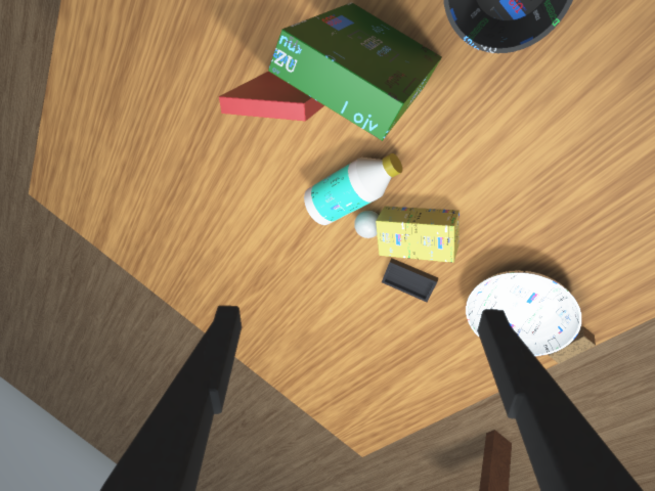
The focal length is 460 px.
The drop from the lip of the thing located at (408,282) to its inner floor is 0.8 centimeters.
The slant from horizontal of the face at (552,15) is 79°.
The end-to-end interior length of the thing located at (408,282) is 7.3 centimeters.
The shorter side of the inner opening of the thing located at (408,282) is 3.8 centimeters.
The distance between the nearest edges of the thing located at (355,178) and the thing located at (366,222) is 1.3 centimeters.
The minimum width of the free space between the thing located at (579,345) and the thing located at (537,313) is 1.9 centimeters.
